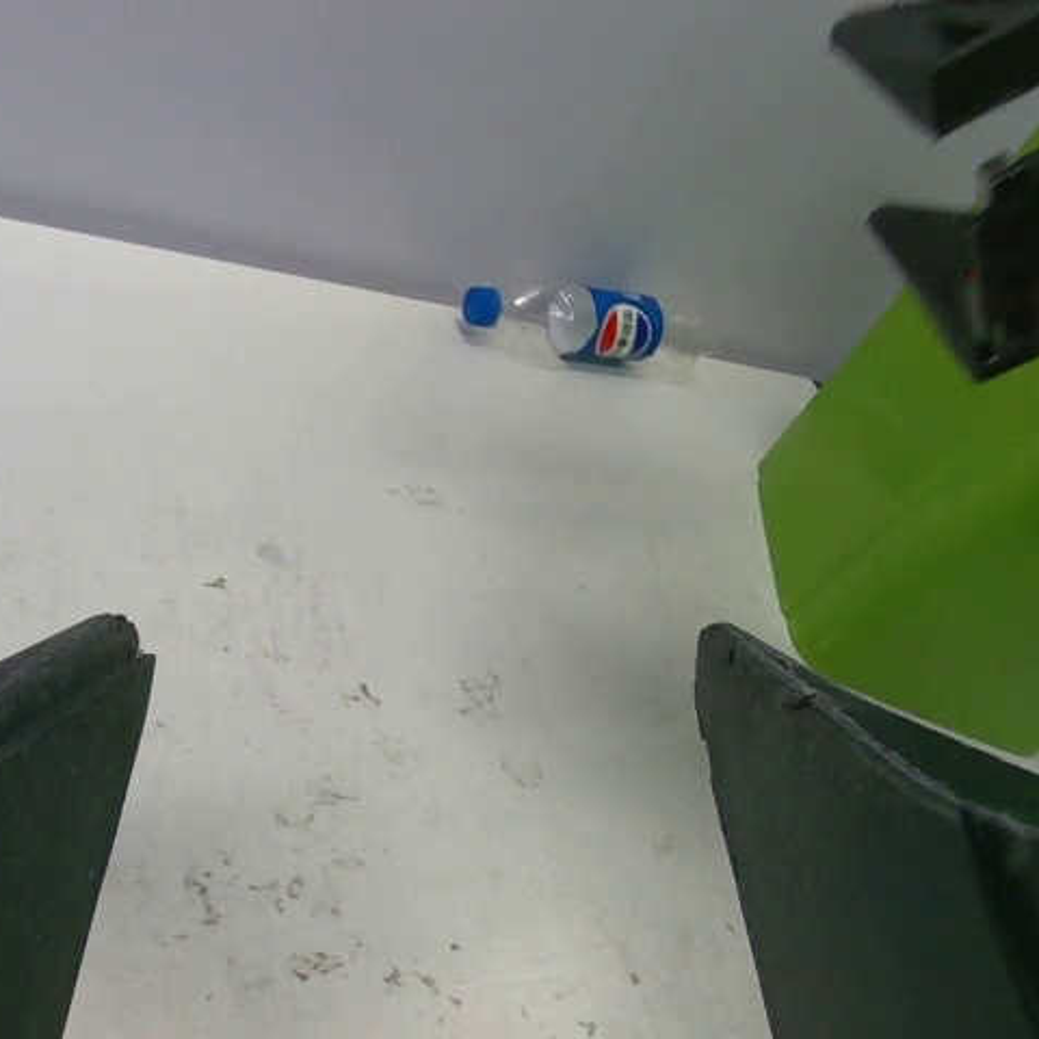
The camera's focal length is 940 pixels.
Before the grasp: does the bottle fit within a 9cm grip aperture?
yes
